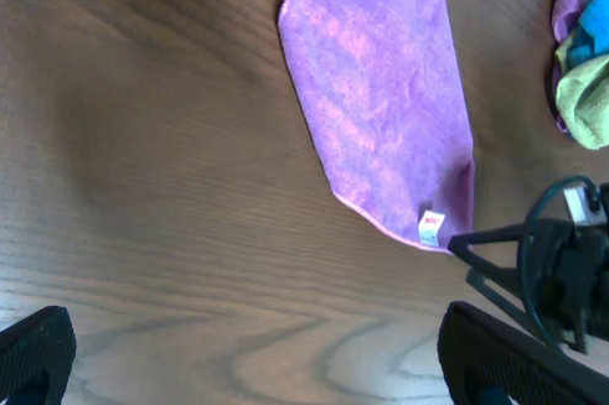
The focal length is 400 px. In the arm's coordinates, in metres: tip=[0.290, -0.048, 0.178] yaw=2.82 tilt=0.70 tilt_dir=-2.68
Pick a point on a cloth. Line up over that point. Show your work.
Cloth: at (367, 45)
Going straight down, the gripper lands at: (95, 237)
Error right in the image ≈ 0.227 m
Error up in the image ≈ 0.162 m
Image right, in the arm's axes = (cos(yaw), sin(yaw)) = (cos(2.82), sin(2.82)) = (-0.949, 0.316)
Image up, in the arm's axes = (-sin(yaw), cos(yaw)) = (-0.316, -0.949)
Move = error right · image right + error up · image up = 0.227 · (-0.949, 0.316) + 0.162 · (-0.316, -0.949) = (-0.267, -0.082) m
Target = tip + move = (0.290, -0.048) + (-0.267, -0.082) = (0.023, -0.130) m
Distance to move = √((-0.267)² + (-0.082)²) = 0.279 m
Lined up before the move (within 0.02 m)? 0.279 ≥ 0.02, so no
